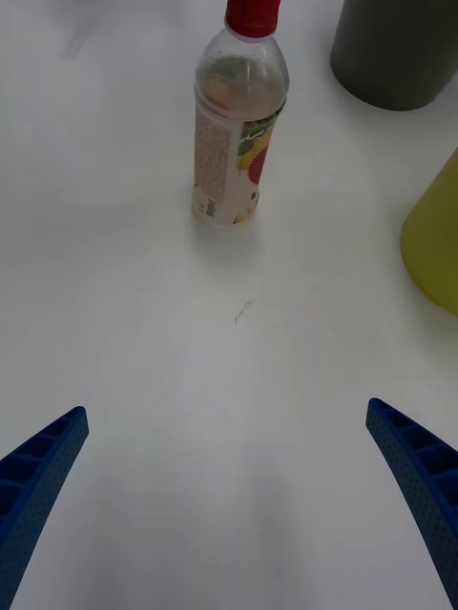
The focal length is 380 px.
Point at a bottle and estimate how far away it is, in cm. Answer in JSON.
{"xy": [242, 83], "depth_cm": 23.9}
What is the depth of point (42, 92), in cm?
41.8
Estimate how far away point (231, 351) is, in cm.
33.6
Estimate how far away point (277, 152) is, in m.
0.43
